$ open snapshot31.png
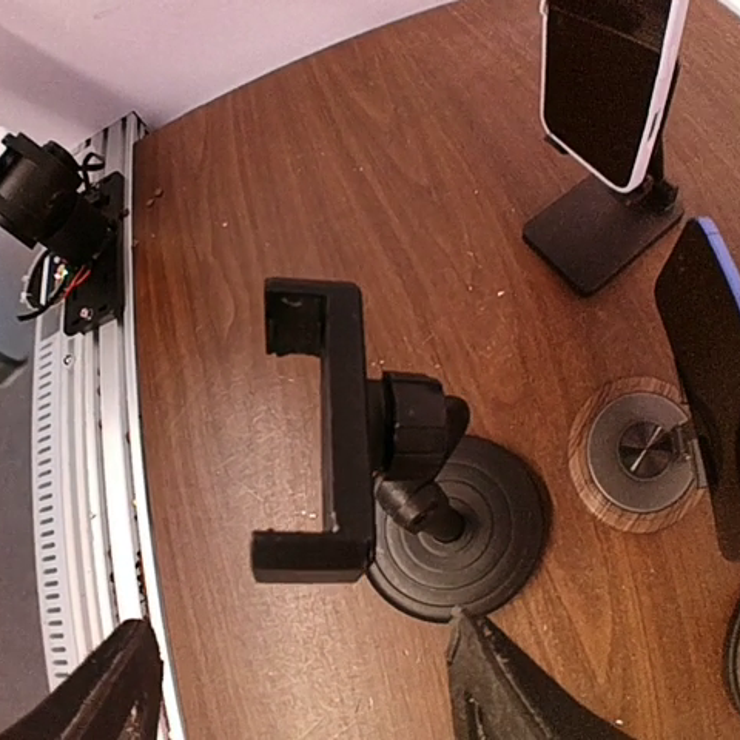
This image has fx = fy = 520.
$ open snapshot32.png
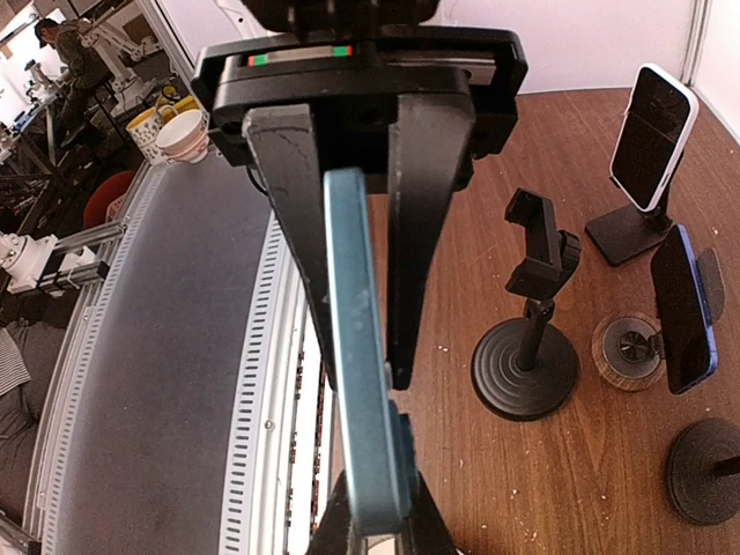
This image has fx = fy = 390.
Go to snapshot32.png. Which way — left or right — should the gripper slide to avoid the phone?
Left.
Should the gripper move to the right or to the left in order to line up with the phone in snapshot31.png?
Right.
